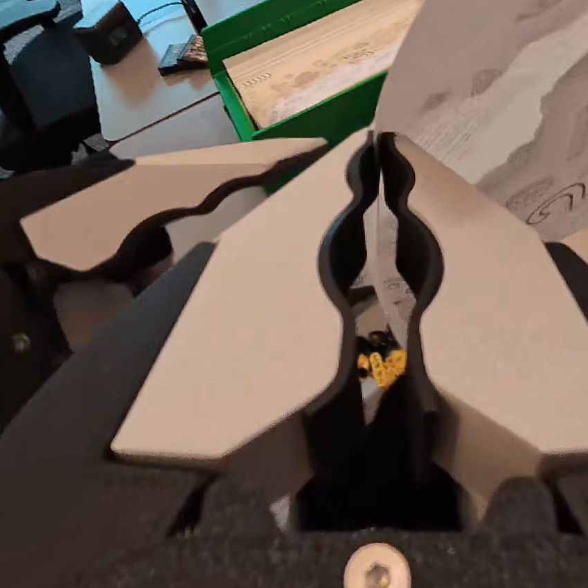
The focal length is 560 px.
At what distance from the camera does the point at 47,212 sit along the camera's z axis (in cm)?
19.5

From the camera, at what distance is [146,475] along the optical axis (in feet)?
0.231

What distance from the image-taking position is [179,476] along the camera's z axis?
7.0cm

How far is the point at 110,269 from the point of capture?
0.201 metres

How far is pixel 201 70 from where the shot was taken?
2.409 ft
